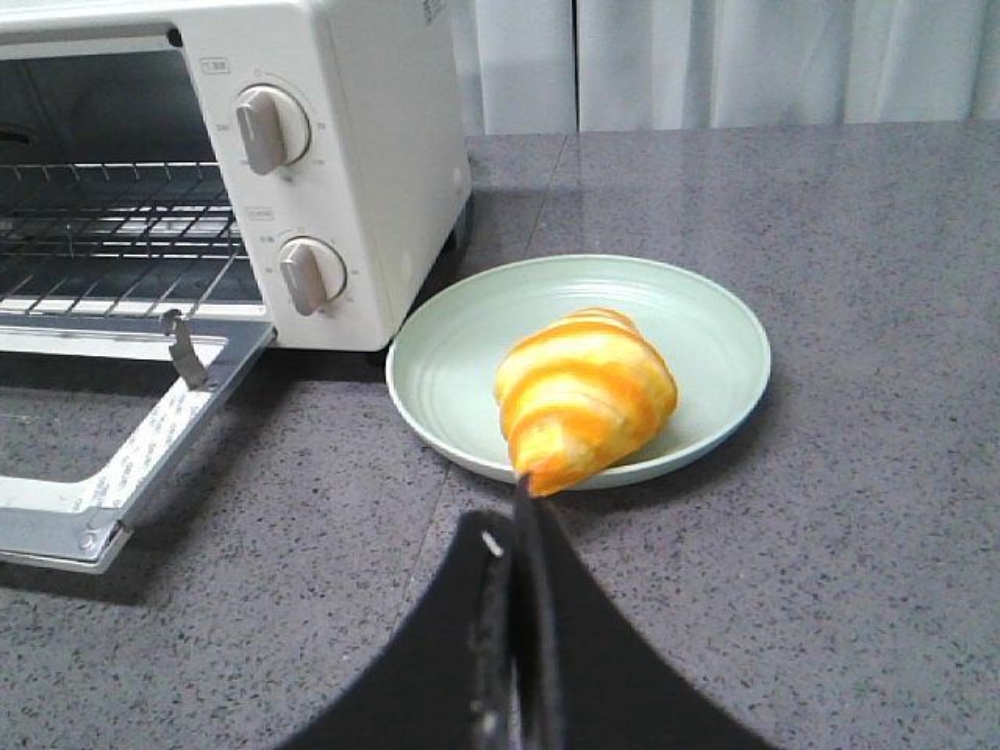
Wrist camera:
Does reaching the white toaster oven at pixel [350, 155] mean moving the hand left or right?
Pretty sure it's left.
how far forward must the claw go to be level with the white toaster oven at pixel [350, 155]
266 millimetres or so.
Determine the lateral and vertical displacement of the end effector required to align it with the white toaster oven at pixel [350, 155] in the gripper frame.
Move the gripper 71 millimetres left and 33 millimetres up.
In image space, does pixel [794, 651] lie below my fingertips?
Yes.
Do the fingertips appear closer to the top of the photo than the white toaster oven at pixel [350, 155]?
No.
